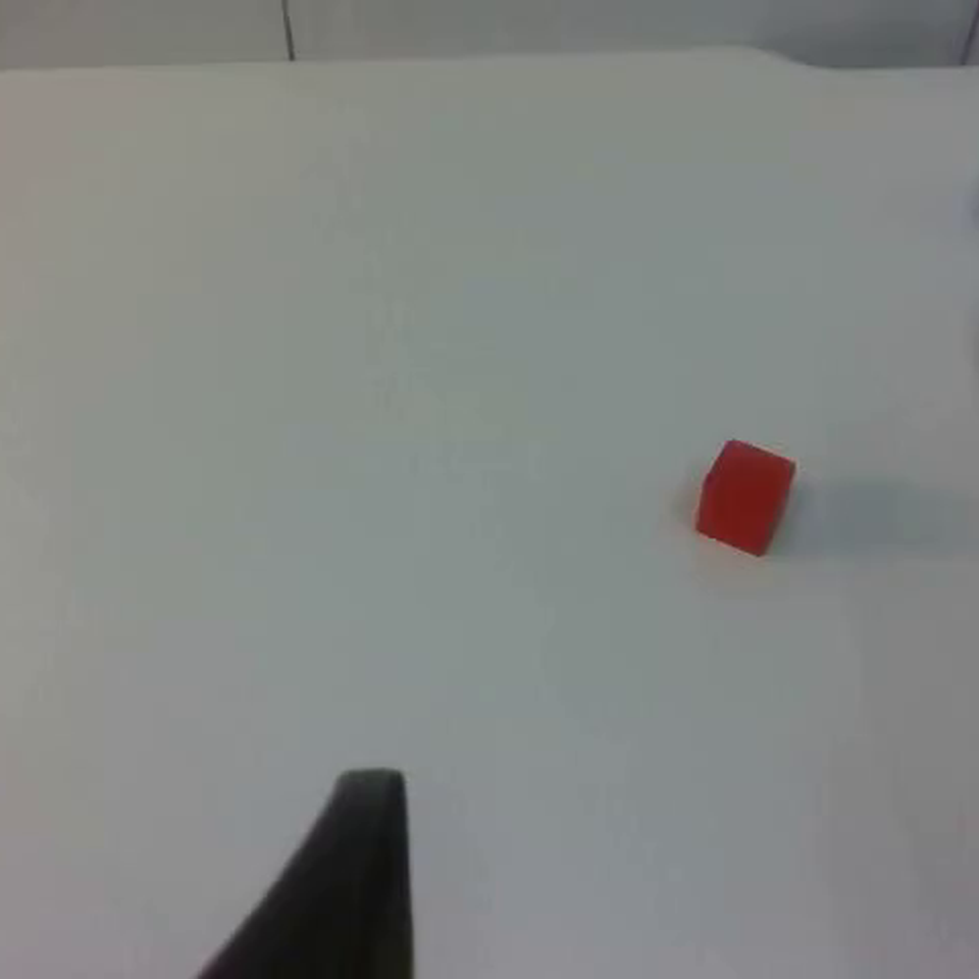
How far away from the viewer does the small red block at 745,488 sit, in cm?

48.1

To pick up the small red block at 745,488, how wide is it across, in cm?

3.1

